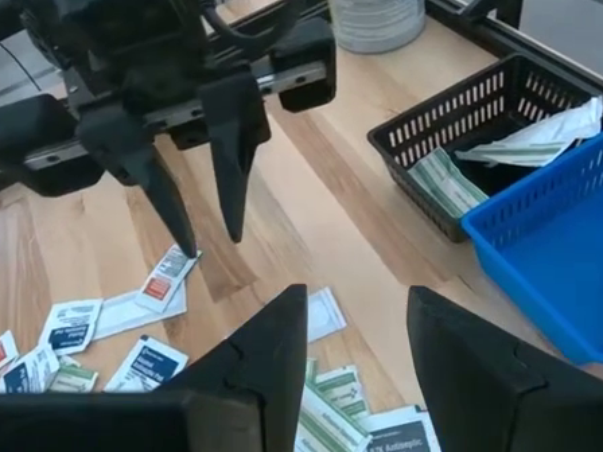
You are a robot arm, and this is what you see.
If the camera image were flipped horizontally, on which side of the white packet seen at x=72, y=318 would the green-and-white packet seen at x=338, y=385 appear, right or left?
left
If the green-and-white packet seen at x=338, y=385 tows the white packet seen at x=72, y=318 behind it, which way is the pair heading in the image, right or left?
right
